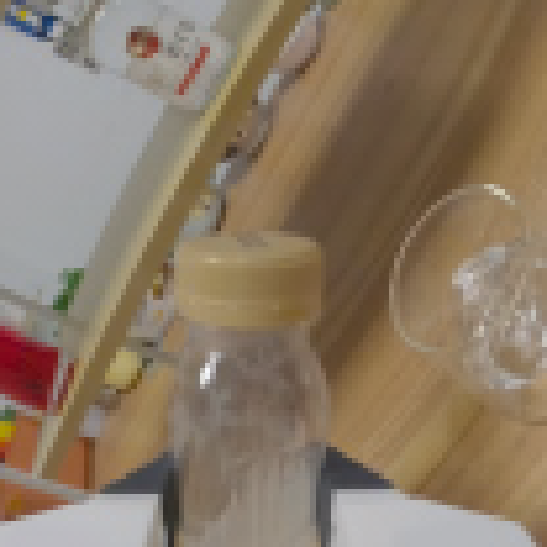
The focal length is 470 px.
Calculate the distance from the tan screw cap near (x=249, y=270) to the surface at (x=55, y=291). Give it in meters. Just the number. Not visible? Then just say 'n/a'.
2.041
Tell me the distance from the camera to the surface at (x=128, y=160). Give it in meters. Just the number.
1.918
